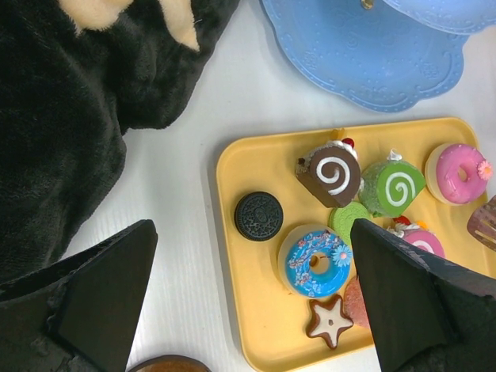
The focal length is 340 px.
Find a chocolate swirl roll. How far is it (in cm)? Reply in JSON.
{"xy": [327, 170], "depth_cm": 31.5}
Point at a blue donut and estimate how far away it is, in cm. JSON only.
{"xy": [315, 285], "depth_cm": 30.7}
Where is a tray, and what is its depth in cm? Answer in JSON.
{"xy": [255, 165], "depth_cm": 33.2}
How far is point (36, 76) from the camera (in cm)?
15.6
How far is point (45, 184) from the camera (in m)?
0.187
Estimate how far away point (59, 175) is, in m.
0.197
